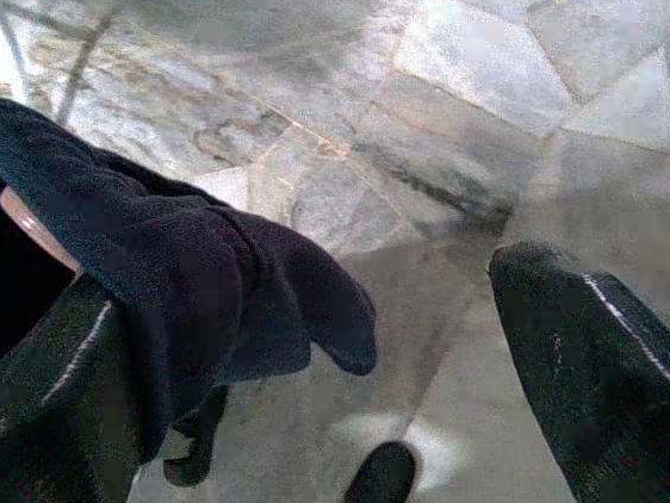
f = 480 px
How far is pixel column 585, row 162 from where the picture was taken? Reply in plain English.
Estimated at 69.8 centimetres.
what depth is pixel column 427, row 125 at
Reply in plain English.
Roughly 74.7 centimetres from the viewpoint.
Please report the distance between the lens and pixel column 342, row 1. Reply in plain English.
I'd say 82.8 centimetres.
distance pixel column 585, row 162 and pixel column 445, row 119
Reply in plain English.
Somewhere around 21.5 centimetres.
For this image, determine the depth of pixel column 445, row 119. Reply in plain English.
That's 74.5 centimetres.
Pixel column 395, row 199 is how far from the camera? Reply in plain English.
Its depth is about 72.7 centimetres.
